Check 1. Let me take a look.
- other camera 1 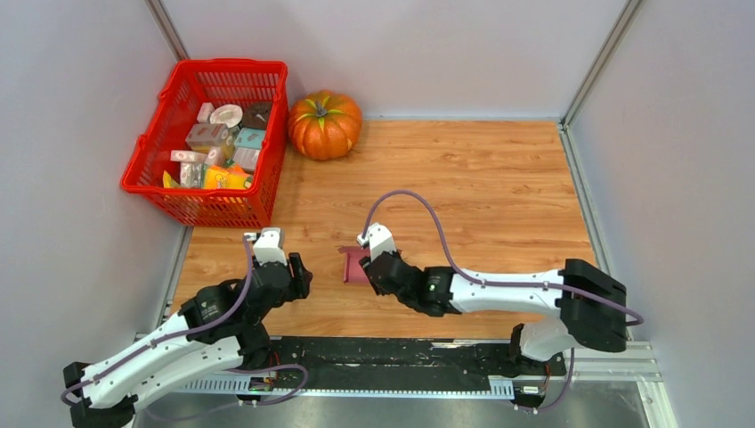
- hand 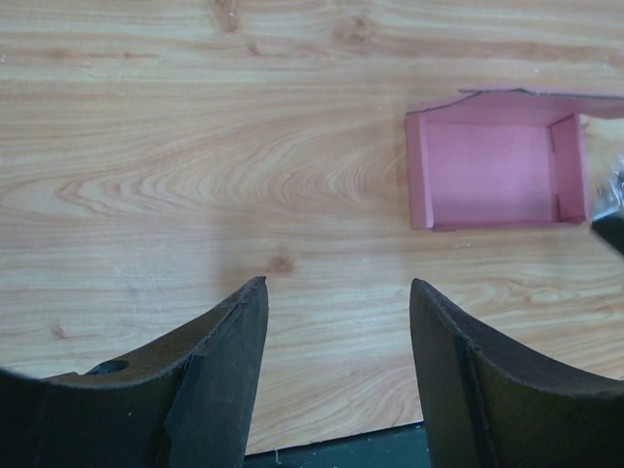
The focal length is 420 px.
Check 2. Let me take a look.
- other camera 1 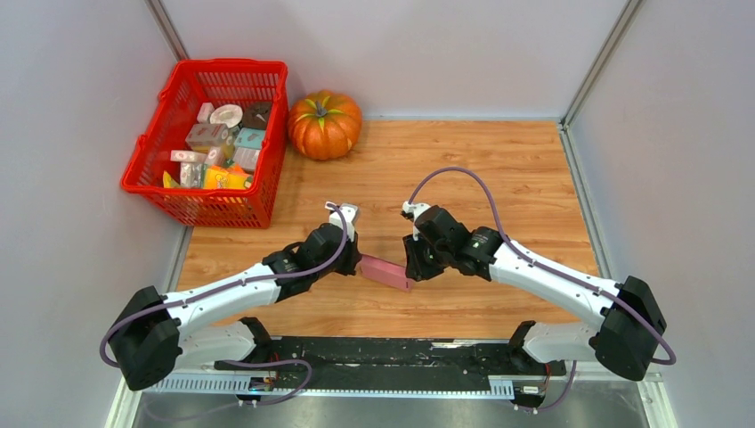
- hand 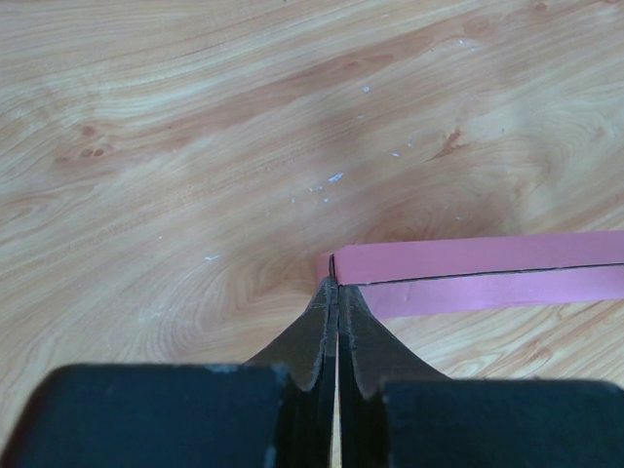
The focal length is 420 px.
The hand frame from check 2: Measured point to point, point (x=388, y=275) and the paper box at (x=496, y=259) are 4 centimeters apart.
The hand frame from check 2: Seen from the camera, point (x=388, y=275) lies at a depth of 14 centimeters.
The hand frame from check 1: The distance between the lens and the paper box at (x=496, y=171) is 31 centimeters.
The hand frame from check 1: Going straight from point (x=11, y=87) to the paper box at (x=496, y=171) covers 32 centimeters.
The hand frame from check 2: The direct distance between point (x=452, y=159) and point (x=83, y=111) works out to 20 centimeters.
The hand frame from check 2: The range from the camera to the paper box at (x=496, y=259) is 15 centimeters.
